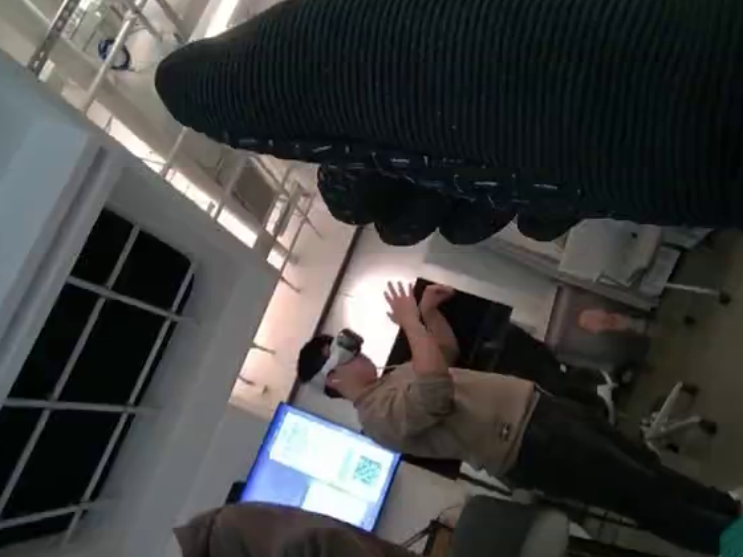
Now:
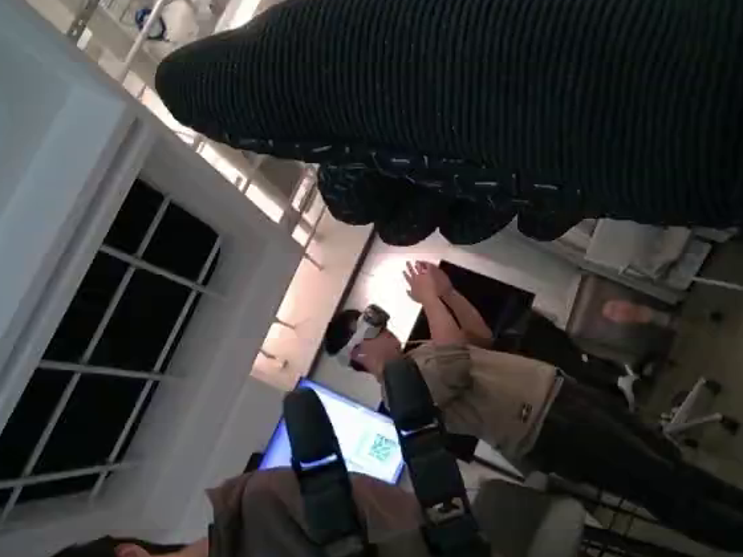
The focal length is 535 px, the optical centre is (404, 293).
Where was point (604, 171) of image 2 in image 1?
on the gripper
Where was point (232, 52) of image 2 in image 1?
on the gripper
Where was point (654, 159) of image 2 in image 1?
on the gripper
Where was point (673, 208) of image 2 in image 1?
on the gripper
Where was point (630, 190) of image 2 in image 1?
on the gripper
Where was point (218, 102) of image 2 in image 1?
on the gripper
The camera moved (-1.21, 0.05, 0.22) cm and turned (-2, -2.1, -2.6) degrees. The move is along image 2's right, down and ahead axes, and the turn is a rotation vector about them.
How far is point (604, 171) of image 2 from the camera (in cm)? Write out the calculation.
Same point in image 1: it moves with the camera, so can't triangulate
Estimated depth: about 7.2 cm
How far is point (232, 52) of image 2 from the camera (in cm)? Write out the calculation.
Same point in image 1: it moves with the camera, so can't triangulate
Estimated depth: about 8.9 cm
